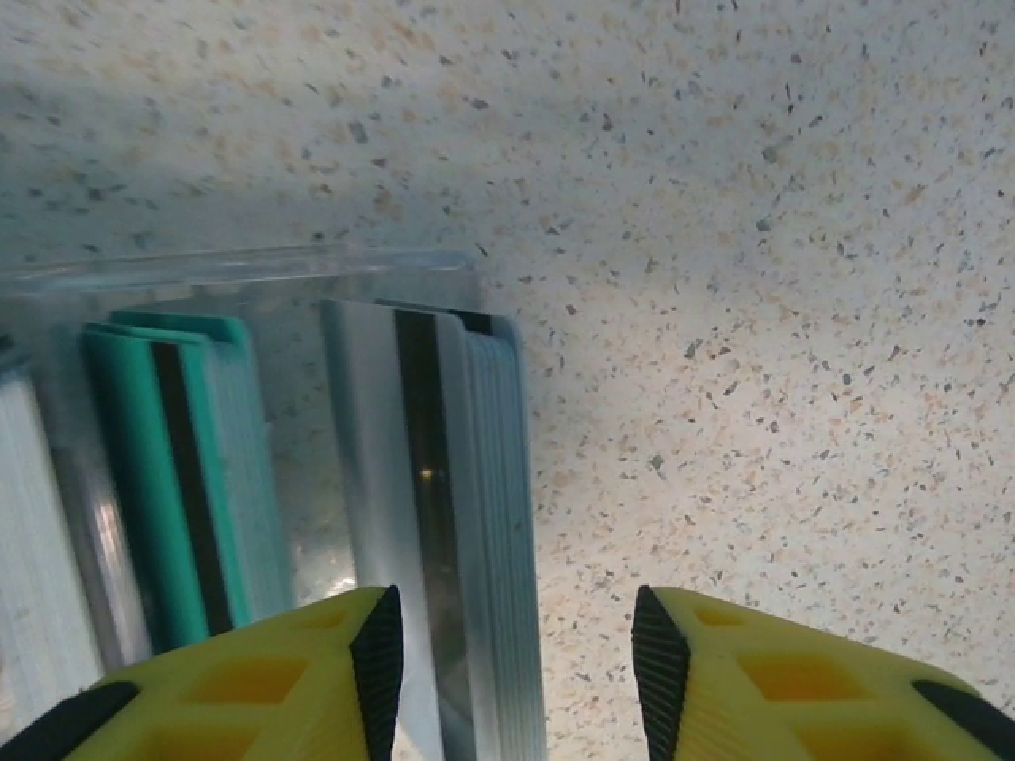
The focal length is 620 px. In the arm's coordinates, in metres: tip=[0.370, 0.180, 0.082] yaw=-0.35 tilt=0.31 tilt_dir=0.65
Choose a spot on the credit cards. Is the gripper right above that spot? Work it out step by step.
Credit cards: at (452, 476)
Spot straight below the gripper: (513, 600)
Error right in the picture ≈ -0.009 m
Error up in the picture ≈ 0.019 m
Picture right, in the arm's axes = (cos(yaw), sin(yaw)) = (cos(-0.35), sin(-0.35)) = (0.939, -0.343)
Picture up, in the arm's axes = (-sin(yaw), cos(yaw)) = (0.343, 0.939)
Move = error right · picture right + error up · picture up = -0.009 · (0.939, -0.343) + 0.019 · (0.343, 0.939) = (-0.002, 0.021) m
New position = tip + move = (0.370, 0.180) + (-0.002, 0.021) = (0.368, 0.201) m
Distance to move = √((-0.002)² + 0.021²) = 0.021 m
Lined up (within 0.02 m)? 0.021 ≥ 0.02, so no
